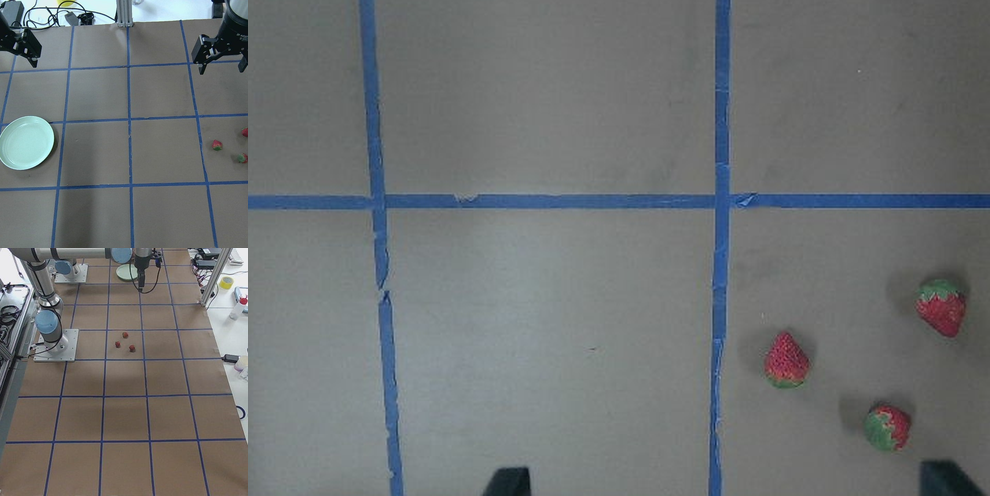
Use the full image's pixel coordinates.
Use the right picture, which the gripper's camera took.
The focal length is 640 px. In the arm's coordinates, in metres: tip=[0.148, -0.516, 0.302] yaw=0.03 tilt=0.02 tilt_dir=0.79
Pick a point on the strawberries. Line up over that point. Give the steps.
Strawberries: at (787, 359)
Spot straight below the gripper: (689, 289)
Error right in the picture ~ 0.068 m
Error up in the picture ~ -0.048 m
Picture right, in the arm's axes = (cos(yaw), sin(yaw)) = (cos(0.03), sin(0.03)) = (1.000, 0.030)
Picture up, in the arm's axes = (-sin(yaw), cos(yaw)) = (-0.030, 1.000)
Move = error right * picture right + error up * picture up = 0.068 * (1.000, 0.030) + (-0.048) * (-0.030, 1.000) = (0.069, -0.046) m
Target = tip + move = (0.148, -0.516) + (0.069, -0.046) = (0.217, -0.562) m
Distance to move = sqrt(0.069**2 + (-0.046)**2) = 0.083 m
Lined up to begin with (within 0.02 m)? 0.083 >= 0.02, so no
